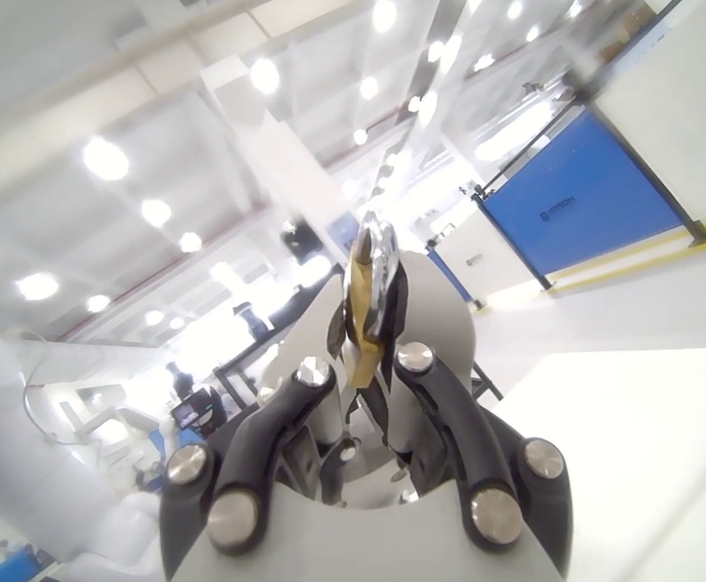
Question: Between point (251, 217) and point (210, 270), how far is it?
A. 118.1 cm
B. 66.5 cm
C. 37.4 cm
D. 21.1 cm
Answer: A. 118.1 cm

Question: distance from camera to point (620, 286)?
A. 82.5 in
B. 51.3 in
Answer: A. 82.5 in

